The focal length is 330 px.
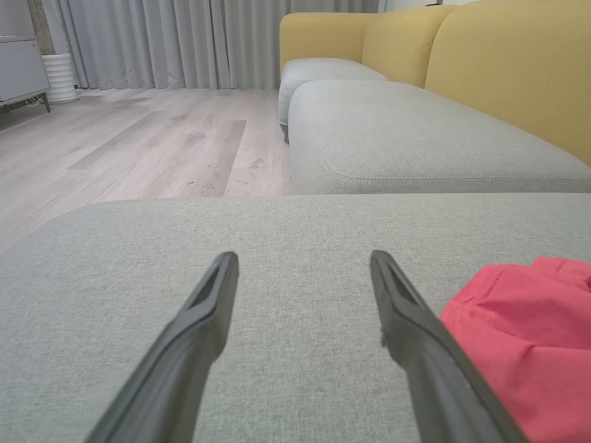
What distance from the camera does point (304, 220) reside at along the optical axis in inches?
13.47

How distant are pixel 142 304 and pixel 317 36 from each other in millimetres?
2814

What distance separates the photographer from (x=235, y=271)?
0.096 m

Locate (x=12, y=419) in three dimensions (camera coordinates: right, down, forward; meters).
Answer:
(-0.149, 0.104, 0.165)

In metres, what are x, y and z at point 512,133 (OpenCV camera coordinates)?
(0.490, -0.198, 0.738)

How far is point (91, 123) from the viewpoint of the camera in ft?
7.059

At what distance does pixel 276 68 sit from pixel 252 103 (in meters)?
0.849

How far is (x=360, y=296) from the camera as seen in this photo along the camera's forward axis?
0.235 meters

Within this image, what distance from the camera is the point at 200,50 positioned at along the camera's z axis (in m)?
3.256

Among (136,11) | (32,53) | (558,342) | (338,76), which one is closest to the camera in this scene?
(558,342)

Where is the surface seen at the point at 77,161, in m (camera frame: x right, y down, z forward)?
(-1.012, -0.280, 1.559)

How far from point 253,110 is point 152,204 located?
2297 millimetres

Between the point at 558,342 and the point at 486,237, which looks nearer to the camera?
the point at 558,342

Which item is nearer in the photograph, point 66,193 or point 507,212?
point 507,212

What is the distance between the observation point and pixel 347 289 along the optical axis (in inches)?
9.47

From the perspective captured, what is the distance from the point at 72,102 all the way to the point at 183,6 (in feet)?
4.301

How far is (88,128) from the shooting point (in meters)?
2.063

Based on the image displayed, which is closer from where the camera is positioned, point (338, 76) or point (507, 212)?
point (507, 212)

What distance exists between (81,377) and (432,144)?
2.107 feet

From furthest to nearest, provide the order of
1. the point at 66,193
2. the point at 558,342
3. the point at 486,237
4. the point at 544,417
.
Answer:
the point at 66,193, the point at 486,237, the point at 558,342, the point at 544,417

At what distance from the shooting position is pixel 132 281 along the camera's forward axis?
0.260 meters

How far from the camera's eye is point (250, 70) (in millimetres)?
3378
